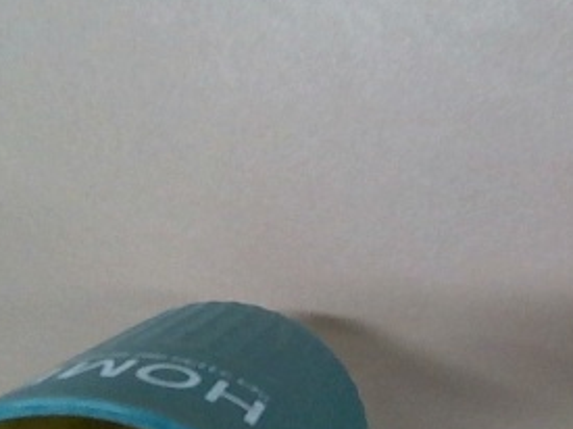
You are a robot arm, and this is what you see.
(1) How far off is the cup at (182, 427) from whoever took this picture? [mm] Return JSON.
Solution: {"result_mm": 116}
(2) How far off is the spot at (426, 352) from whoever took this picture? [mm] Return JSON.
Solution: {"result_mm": 241}
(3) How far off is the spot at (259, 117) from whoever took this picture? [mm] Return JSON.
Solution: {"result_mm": 250}
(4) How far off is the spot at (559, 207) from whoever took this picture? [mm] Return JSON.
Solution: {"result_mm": 224}
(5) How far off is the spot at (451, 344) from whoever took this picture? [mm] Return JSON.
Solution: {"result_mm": 238}
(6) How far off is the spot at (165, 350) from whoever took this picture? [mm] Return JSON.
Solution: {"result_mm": 142}
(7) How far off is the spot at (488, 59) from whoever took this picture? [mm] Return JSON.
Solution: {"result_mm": 227}
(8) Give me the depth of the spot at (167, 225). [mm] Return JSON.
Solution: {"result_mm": 263}
